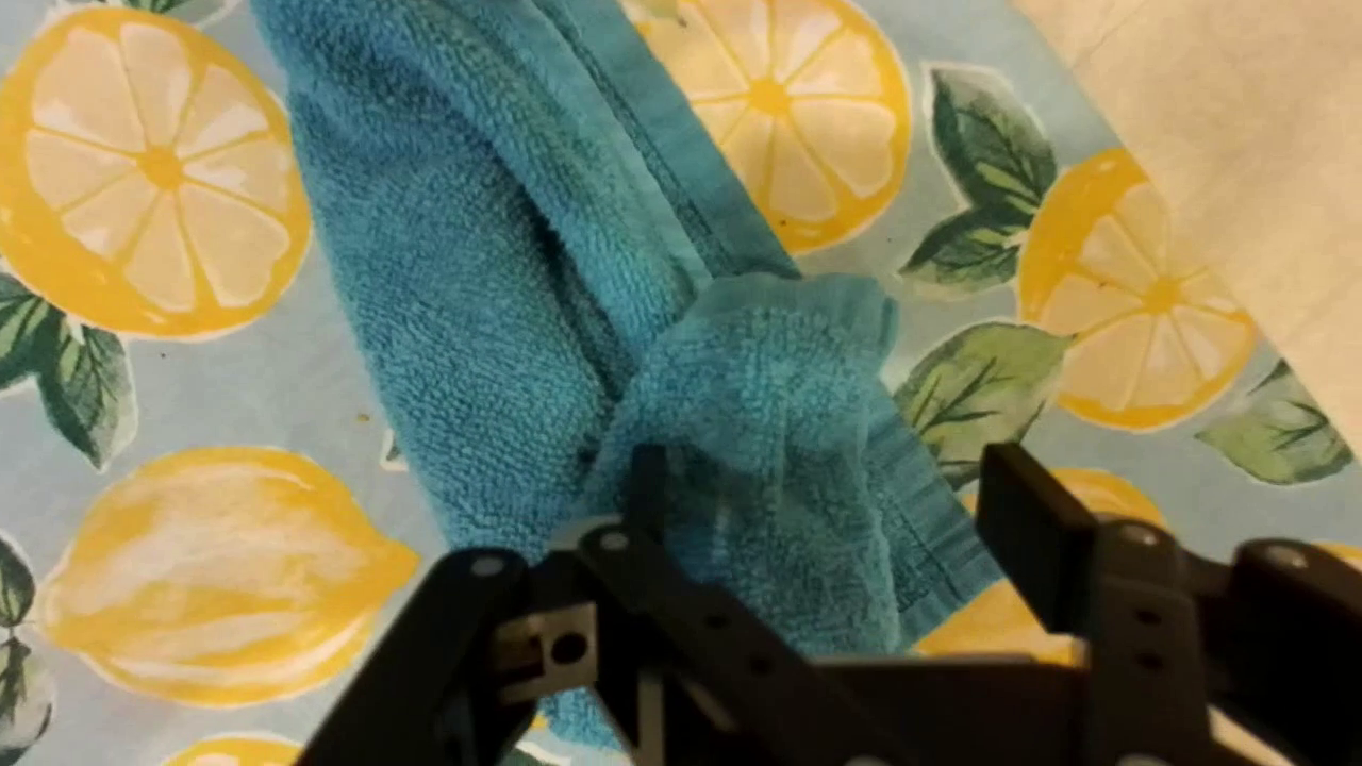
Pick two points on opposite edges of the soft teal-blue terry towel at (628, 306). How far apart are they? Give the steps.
True size: about 10.2 cm
Edge pixels: (383, 401), (779, 248)
Size in pixels = sqrt((779 - 383)^2 + (401 - 248)^2) = 425 px
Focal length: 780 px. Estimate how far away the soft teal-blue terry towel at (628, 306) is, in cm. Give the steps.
Distance from the camera = focal length * true size / size in pixels = 780 * 10.2 / 425 = 18.7 cm
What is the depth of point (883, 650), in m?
0.169
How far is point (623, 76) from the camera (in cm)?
19.3
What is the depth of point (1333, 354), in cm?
21.7
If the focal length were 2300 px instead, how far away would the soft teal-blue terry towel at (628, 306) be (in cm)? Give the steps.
Distance from the camera = focal length * true size / size in pixels = 2300 * 10.2 / 425 = 55.2 cm
